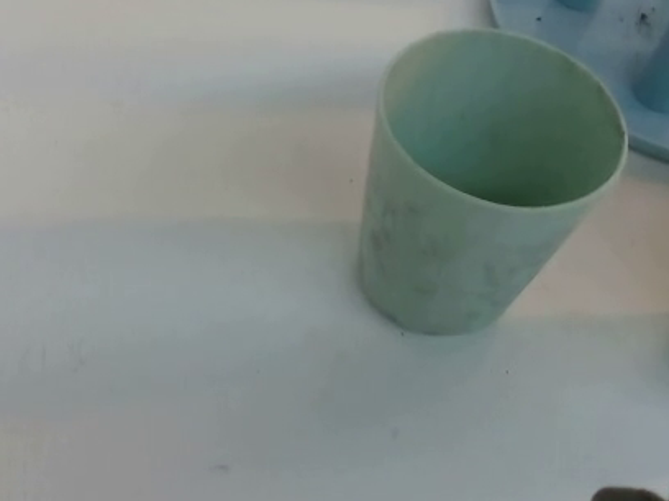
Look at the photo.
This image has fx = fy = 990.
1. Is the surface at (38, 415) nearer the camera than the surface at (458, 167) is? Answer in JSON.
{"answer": true}
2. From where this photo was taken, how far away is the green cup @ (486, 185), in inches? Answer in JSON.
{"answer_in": 15.1}
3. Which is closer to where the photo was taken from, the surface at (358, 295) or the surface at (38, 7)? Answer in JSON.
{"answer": "surface at (358, 295)"}
